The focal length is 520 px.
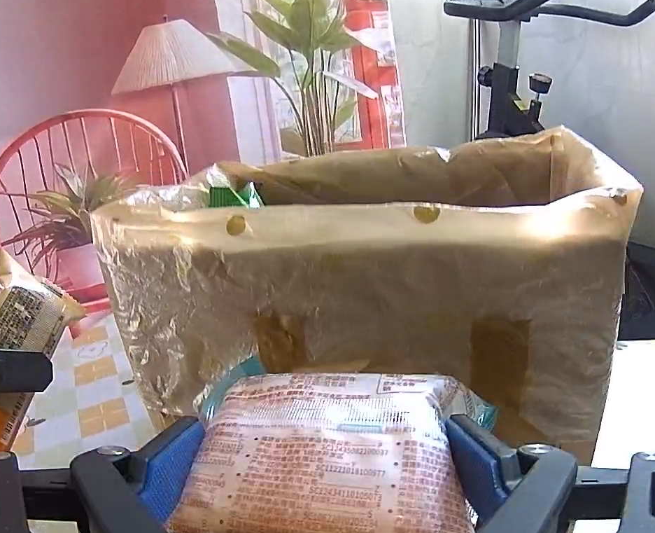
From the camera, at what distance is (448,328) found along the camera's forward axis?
0.222 metres

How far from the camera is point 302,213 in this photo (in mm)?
221

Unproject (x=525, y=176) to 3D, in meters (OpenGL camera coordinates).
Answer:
(0.144, 0.067, -0.358)

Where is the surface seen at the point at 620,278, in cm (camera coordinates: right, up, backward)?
(12.1, -0.4, -19.1)

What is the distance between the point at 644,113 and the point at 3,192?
4.345 ft

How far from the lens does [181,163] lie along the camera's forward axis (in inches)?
35.26

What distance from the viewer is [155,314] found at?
276mm

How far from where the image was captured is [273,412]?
0.407 ft

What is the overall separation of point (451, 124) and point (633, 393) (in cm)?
115.6

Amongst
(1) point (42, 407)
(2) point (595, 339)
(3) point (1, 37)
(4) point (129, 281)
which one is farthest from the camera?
(3) point (1, 37)

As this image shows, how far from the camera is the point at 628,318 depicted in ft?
2.964

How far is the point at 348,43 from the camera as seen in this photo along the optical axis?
963 millimetres

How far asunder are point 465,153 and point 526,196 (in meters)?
0.055

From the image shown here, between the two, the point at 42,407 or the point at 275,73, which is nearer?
the point at 42,407

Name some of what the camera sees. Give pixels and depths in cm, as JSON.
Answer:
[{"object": "pink printed backdrop", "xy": [47, 45], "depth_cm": 72.5}, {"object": "pink-orange snack packet", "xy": [319, 464], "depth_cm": 10.7}, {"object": "exercise bike", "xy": [504, 97], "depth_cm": 108.6}, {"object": "box", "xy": [360, 290], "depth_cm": 22.8}]

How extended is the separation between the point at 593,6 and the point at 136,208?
1225 millimetres

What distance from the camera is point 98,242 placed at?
278 mm

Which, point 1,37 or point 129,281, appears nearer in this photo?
point 129,281
